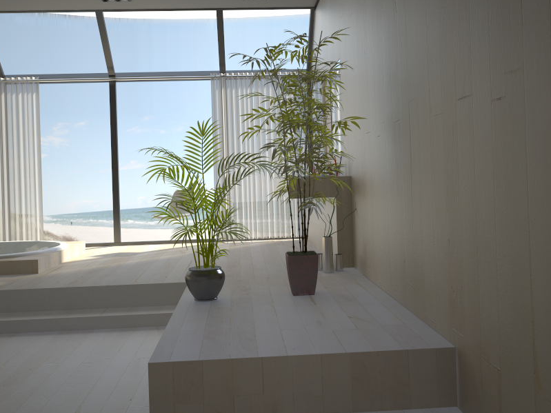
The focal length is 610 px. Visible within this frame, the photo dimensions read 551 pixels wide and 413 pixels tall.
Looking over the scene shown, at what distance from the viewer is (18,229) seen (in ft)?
24.5

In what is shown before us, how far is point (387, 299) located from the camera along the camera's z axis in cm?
381

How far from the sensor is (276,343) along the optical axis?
9.53 ft

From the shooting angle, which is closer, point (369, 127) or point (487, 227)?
point (487, 227)

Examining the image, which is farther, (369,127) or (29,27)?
(29,27)

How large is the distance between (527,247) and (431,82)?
1169 millimetres

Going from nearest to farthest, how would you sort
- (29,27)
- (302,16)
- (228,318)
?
(228,318), (29,27), (302,16)

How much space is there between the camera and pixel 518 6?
6.50 feet

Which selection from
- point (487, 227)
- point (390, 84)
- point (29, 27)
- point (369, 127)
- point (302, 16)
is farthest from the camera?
point (302, 16)

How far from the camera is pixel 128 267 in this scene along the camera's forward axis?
18.5 ft

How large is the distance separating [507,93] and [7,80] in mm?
6734

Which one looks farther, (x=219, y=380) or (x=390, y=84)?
(x=390, y=84)

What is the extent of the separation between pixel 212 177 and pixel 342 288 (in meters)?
13.9

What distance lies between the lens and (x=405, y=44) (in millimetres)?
3336

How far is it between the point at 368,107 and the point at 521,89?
2383 millimetres

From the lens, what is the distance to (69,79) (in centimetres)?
739

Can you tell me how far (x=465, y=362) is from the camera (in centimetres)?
263

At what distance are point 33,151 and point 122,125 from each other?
33.6 ft

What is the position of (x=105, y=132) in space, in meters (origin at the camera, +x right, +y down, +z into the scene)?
(-4.85, -2.10, 17.34)

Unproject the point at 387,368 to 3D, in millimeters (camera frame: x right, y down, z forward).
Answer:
(492, 712, 2721)

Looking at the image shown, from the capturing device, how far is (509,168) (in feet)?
6.93

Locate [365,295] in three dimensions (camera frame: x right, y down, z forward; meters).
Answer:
(0.58, 0.57, 3.97)

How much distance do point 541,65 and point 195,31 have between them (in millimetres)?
16813
